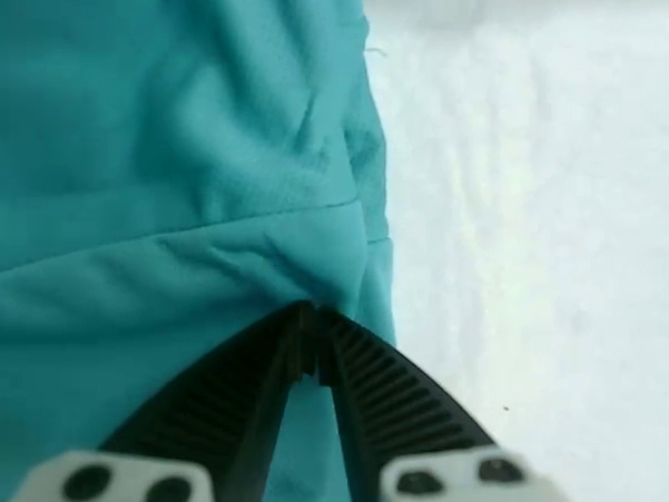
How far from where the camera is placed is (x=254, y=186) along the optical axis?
0.374 ft

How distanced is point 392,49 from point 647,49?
0.202 ft

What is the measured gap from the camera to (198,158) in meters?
0.112

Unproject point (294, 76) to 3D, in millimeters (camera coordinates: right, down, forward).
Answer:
(-9, -39, 112)

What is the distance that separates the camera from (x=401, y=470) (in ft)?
0.247

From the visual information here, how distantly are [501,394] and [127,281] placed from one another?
0.097 m

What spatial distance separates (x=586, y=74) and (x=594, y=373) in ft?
0.245

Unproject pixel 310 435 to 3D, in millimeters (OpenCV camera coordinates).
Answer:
(-6, 47, 127)

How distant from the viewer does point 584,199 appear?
123 millimetres

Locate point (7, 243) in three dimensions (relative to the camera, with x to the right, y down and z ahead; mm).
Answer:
(-76, -2, 118)

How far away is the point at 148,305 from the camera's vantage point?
12.1 cm

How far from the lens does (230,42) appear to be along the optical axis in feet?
0.361

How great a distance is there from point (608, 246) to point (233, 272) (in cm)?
9.3

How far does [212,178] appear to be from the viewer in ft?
0.372

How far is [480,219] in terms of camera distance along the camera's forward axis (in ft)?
0.404

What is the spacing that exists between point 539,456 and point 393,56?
10.8 cm

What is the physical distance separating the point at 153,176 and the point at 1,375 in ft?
0.207

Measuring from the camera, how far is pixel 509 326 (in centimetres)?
12.7
